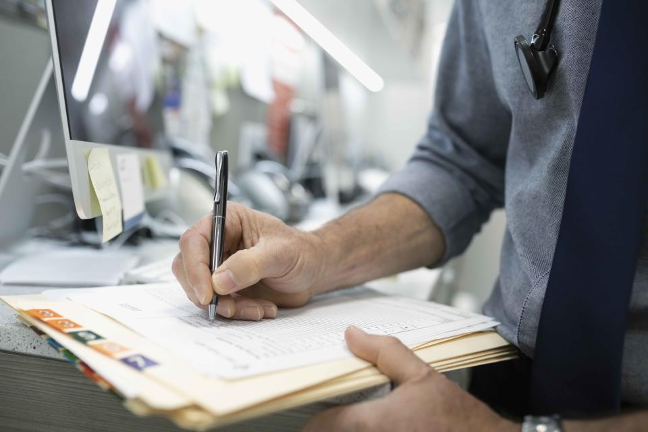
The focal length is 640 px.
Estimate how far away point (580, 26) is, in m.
0.488
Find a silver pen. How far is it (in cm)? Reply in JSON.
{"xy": [218, 223], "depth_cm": 48.4}
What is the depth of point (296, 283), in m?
0.524
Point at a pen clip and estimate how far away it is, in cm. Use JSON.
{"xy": [221, 177], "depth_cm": 49.1}
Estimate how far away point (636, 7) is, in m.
0.420
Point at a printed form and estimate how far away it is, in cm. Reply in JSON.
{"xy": [276, 333], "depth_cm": 44.8}
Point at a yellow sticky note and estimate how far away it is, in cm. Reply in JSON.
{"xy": [105, 192], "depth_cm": 55.8}
